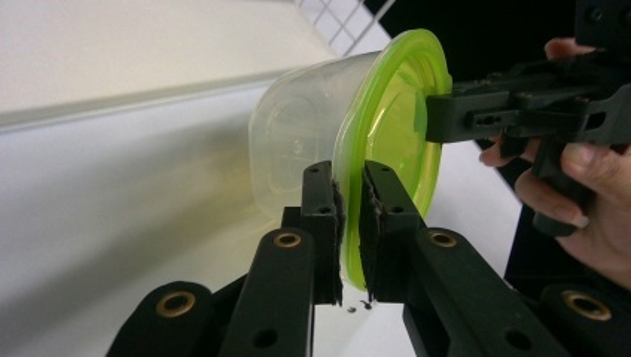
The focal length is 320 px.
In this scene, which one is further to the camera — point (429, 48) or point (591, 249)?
point (591, 249)

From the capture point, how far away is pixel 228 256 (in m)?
0.167

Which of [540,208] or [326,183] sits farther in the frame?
[540,208]

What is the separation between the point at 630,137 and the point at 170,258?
0.743ft

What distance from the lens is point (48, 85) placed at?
0.473 ft

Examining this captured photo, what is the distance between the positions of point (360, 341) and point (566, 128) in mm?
152

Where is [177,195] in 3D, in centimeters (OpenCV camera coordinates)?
(-7.2, 0.9, 16.8)

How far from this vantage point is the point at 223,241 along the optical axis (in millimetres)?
170

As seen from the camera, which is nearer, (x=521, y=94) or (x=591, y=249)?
(x=521, y=94)

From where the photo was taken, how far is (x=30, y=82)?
0.460ft

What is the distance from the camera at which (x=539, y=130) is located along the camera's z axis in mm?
150

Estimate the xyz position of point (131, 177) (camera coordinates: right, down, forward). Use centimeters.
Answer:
(-9.1, -0.1, 15.8)

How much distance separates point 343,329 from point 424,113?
12.8 centimetres

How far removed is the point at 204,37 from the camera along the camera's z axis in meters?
0.220

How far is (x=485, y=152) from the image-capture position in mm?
204

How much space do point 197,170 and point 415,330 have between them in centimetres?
14.7

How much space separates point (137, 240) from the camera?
146 millimetres

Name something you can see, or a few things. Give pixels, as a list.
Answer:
- clear tub [298,142]
